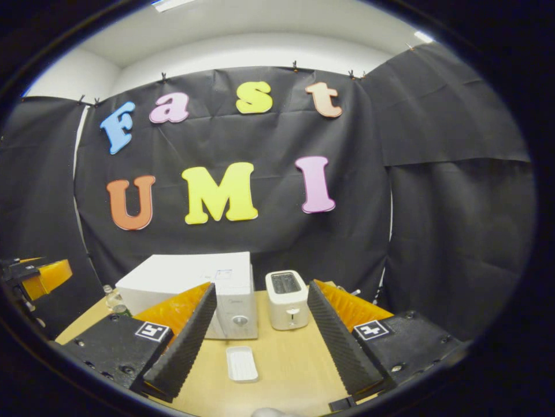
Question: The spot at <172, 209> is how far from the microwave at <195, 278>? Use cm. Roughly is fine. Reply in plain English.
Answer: My estimate is 48 centimetres.

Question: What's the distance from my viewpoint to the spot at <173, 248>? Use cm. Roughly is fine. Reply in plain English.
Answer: The camera is 79 centimetres from the spot at <173, 248>.

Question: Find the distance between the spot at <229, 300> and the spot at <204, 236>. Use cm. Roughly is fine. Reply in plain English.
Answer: Best guess: 51 centimetres.

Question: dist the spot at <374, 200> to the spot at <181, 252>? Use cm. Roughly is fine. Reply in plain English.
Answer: Around 106 centimetres.

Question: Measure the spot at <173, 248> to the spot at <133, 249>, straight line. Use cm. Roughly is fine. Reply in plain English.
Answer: Just about 25 centimetres.

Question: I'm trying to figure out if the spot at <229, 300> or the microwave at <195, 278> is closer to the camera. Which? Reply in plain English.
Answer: The spot at <229, 300>.

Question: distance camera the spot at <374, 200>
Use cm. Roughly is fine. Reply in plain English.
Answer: 92 centimetres.

